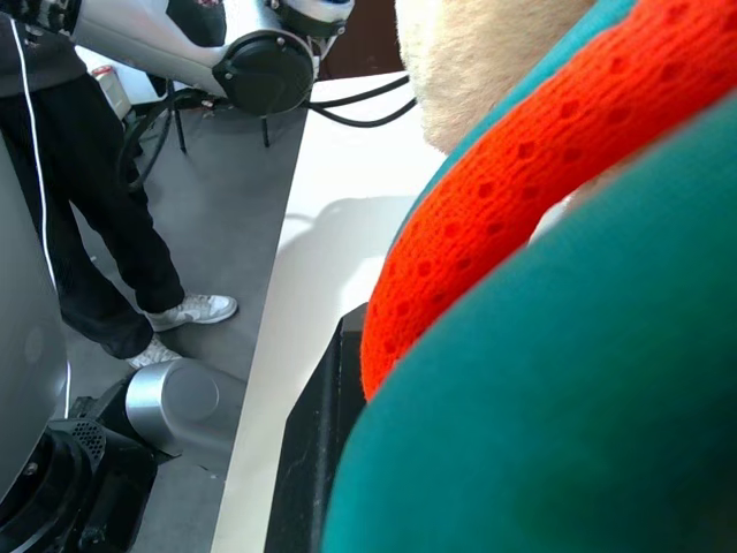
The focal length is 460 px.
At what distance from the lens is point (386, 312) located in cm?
6.0

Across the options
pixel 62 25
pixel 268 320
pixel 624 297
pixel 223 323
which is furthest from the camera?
pixel 223 323

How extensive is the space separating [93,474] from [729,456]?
0.336 m

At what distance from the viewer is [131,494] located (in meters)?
0.320

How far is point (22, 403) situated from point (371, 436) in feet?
0.783

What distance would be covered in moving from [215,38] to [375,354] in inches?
11.64

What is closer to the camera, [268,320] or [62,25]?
[62,25]

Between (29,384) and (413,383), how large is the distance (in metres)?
0.245

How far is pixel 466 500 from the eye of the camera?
0.055m

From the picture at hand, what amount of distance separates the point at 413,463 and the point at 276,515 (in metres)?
0.026

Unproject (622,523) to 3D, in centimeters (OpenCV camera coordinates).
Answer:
(3.6, 3.4, 6.2)

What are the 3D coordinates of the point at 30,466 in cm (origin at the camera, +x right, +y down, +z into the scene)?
(-18.5, 10.6, 25.1)

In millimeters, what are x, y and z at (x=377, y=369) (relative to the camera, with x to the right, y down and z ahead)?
(2, 12, 61)

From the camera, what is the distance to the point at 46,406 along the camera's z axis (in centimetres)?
24.1

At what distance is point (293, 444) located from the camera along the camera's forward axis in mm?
68

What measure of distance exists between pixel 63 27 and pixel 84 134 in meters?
0.740

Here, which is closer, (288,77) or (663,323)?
(663,323)

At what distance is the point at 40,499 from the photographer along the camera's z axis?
251mm

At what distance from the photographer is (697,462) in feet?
0.197

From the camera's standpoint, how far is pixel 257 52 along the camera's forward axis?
0.289 metres

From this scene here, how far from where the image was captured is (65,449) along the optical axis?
10.84 inches

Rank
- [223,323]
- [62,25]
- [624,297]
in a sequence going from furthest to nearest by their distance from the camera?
[223,323] → [62,25] → [624,297]
